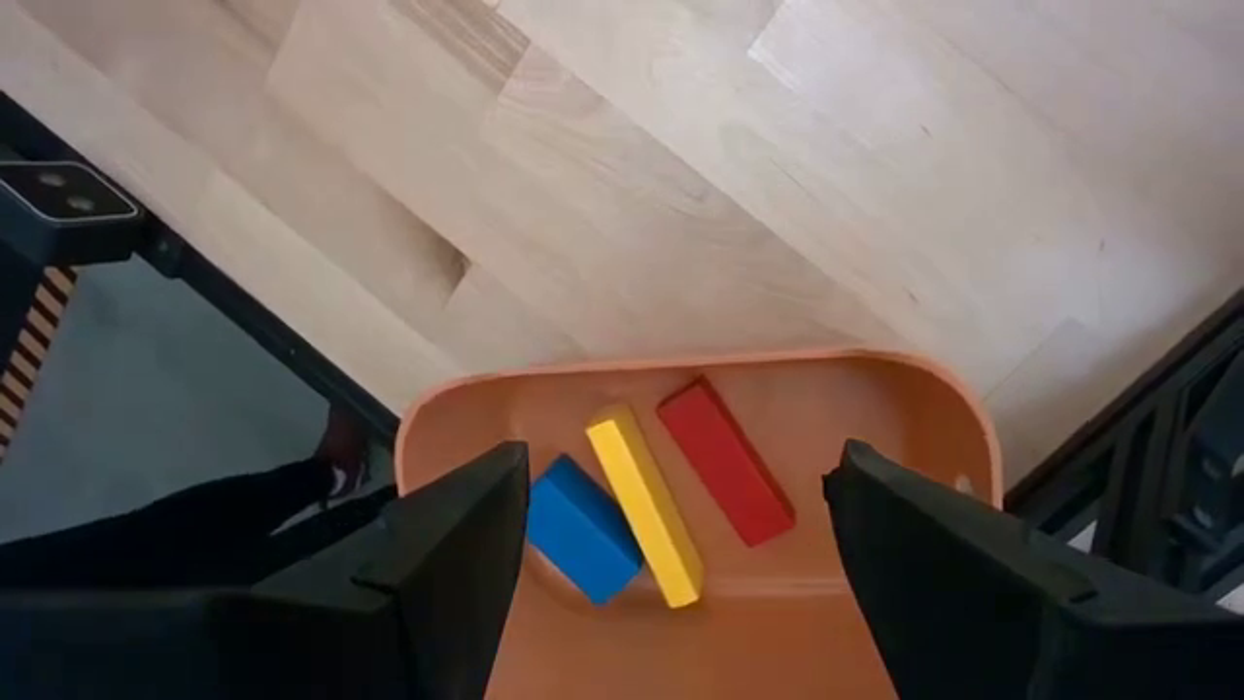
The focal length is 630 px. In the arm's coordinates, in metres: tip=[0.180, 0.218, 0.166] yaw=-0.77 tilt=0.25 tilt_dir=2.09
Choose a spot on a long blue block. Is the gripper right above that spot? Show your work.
Long blue block: at (580, 535)
Where the gripper would land: (747, 284)
Gap right in the image ~ -0.065 m
Gap up in the image ~ -0.109 m
Image right, in the arm's axes = (cos(yaw), sin(yaw)) = (cos(-0.77), sin(-0.77)) = (0.718, -0.696)
Image up, in the arm's axes = (-sin(yaw), cos(yaw)) = (0.696, 0.718)
Move = gap right * image right + gap up * image up = -0.065 * (0.718, -0.696) + (-0.109) * (0.696, 0.718) = (-0.123, -0.033) m
Target = tip + move = (0.180, 0.218) + (-0.123, -0.033) = (0.057, 0.185) m
Distance to move = sqrt((-0.123)**2 + (-0.033)**2) = 0.127 m
Lined up (within 0.02 m)? 0.127 >= 0.02, so no
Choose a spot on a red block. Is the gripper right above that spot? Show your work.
Red block: at (696, 419)
Where the gripper would land: (747, 284)
Gap right in the image ~ -0.018 m
Gap up in the image ~ -0.056 m
Image right, in the arm's axes = (cos(yaw), sin(yaw)) = (cos(-0.77), sin(-0.77)) = (0.718, -0.696)
Image up, in the arm's axes = (-sin(yaw), cos(yaw)) = (0.696, 0.718)
Move = gap right * image right + gap up * image up = -0.018 * (0.718, -0.696) + (-0.056) * (0.696, 0.718) = (-0.052, -0.028) m
Target = tip + move = (0.180, 0.218) + (-0.052, -0.028) = (0.128, 0.190) m
Distance to move = sqrt((-0.052)**2 + (-0.028)**2) = 0.059 m
Lined up (within 0.02 m)? 0.059 >= 0.02, so no
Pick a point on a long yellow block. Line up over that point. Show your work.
Long yellow block: at (632, 473)
Where the gripper would land: (747, 284)
Gap right in the image ~ -0.042 m
Gap up in the image ~ -0.079 m
Image right, in the arm's axes = (cos(yaw), sin(yaw)) = (cos(-0.77), sin(-0.77)) = (0.718, -0.696)
Image up, in the arm's axes = (-sin(yaw), cos(yaw)) = (0.696, 0.718)
Move = gap right * image right + gap up * image up = -0.042 * (0.718, -0.696) + (-0.079) * (0.696, 0.718) = (-0.085, -0.027) m
Target = tip + move = (0.180, 0.218) + (-0.085, -0.027) = (0.095, 0.191) m
Distance to move = sqrt((-0.085)**2 + (-0.027)**2) = 0.089 m
Lined up already (within 0.02 m)? 0.089 >= 0.02, so no
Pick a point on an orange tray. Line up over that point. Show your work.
Orange tray: at (770, 640)
Where the gripper would land: (747, 284)
Gap right in the image ~ 0.022 m
Gap up in the image ~ -0.149 m
Image right, in the arm's axes = (cos(yaw), sin(yaw)) = (cos(-0.77), sin(-0.77)) = (0.718, -0.696)
Image up, in the arm's axes = (-sin(yaw), cos(yaw)) = (0.696, 0.718)
Move = gap right * image right + gap up * image up = 0.022 * (0.718, -0.696) + (-0.149) * (0.696, 0.718) = (-0.088, -0.122) m
Target = tip + move = (0.180, 0.218) + (-0.088, -0.122) = (0.092, 0.096) m
Distance to move = sqrt((-0.088)**2 + (-0.122)**2) = 0.150 m
Lined up already (within 0.02 m)? 0.150 >= 0.02, so no
